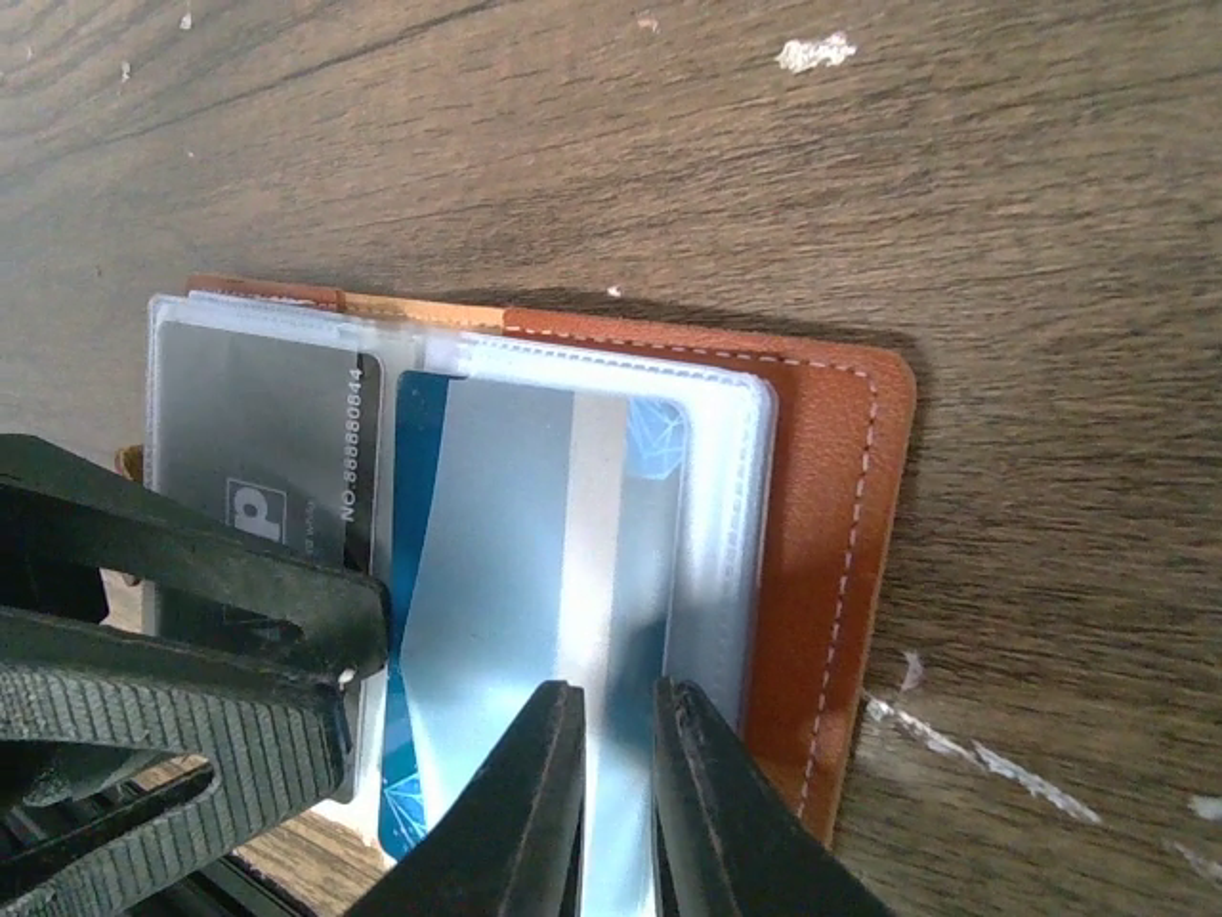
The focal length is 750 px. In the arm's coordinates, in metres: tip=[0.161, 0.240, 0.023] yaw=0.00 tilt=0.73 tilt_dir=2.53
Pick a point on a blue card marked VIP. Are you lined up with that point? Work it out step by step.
Blue card marked VIP: at (537, 495)
Going straight down, the gripper lands at: (635, 719)
Error right in the image ≈ -0.016 m
Error up in the image ≈ 0.029 m
Image right, in the arm's axes = (cos(yaw), sin(yaw)) = (cos(0.00), sin(0.00)) = (1.000, 0.000)
Image up, in the arm's axes = (-sin(yaw), cos(yaw)) = (0.000, 1.000)
Move = error right × image right + error up × image up = -0.016 × (1.000, 0.000) + 0.029 × (0.000, 1.000) = (-0.016, 0.029) m
New position = tip + move = (0.161, 0.240) + (-0.016, 0.029) = (0.145, 0.269) m
Length of the move = √((-0.016)² + 0.029²) = 0.033 m
Lined up (within 0.02 m)? 0.033 ≥ 0.02, so no
